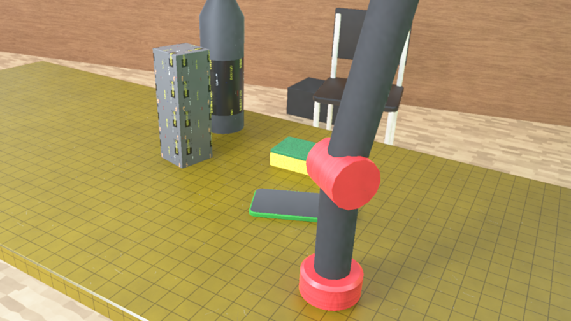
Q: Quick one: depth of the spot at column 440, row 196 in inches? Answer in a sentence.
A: The camera depth at the spot at column 440, row 196 is 31.7 inches.
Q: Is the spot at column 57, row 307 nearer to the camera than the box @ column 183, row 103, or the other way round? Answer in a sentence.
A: Between the box @ column 183, row 103 and the spot at column 57, row 307, the lens is nearest to the box @ column 183, row 103.
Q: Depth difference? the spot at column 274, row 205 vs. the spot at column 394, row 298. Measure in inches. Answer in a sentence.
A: The spot at column 274, row 205 sits deeper in the scene than the spot at column 394, row 298, by 6.5 inches.
